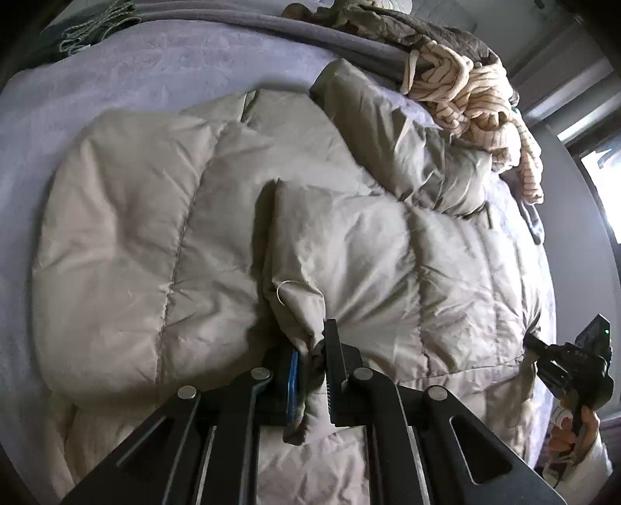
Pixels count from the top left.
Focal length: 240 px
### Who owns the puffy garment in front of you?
I can't tell who owns it from the photo.

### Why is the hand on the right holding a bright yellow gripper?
The device held by the hand on the right is black, not bright yellow.

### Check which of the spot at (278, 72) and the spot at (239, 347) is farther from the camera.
the spot at (278, 72)

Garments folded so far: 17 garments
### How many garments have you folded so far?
I have folded 17 garments so far.

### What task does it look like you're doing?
It looks like I'm handling or folding a puffy beige garment on a bed-like surface, alongside another gripper.

